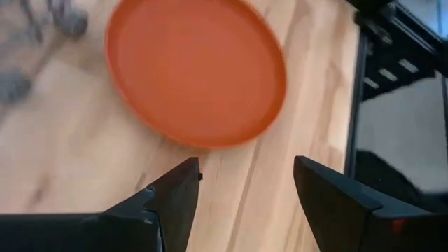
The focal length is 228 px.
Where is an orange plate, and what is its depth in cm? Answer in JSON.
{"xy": [197, 70], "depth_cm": 26.6}
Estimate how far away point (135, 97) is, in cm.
22.6
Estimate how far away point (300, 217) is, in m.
0.279
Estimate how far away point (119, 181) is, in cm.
20.8
